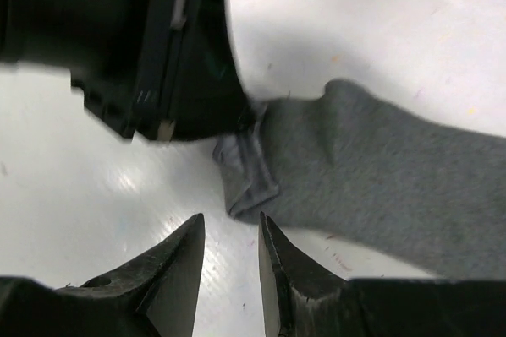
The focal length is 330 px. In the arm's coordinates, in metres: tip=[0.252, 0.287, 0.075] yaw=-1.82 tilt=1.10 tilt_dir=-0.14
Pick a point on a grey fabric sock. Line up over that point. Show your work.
Grey fabric sock: pixel (410, 187)
Going straight down, the gripper lands at: (257, 233)
Gap right in the image: about 0.093 m
Gap up in the image: about 0.025 m
Image right, in the arm's axes = (cos(yaw), sin(yaw)) = (cos(-1.82), sin(-1.82)) = (-0.247, -0.969)
Image up, in the arm's axes = (-sin(yaw), cos(yaw)) = (0.969, -0.247)
Move = gap right * image right + gap up * image up = 0.093 * (-0.247, -0.969) + 0.025 * (0.969, -0.247) = (0.001, -0.096) m
Goal = tip + move = (0.252, 0.287) + (0.001, -0.096) = (0.253, 0.191) m
Distance to move = sqrt(0.001^2 + (-0.096)^2) = 0.096 m
Lined up before moving (within 0.02 m)? 0.096 >= 0.02, so no
